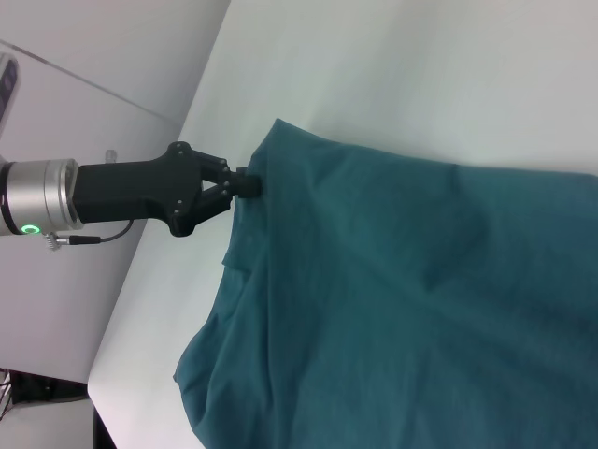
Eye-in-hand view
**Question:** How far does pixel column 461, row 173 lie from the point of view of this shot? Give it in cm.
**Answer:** 33.5 cm

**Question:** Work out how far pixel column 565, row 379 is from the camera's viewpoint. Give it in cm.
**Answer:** 24.6 cm

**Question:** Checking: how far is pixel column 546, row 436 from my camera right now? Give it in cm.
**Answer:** 24.6 cm

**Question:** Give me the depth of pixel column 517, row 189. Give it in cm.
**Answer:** 29.9 cm

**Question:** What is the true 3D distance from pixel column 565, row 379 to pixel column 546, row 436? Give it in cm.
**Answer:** 2.6 cm

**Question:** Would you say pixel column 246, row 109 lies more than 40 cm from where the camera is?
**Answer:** yep

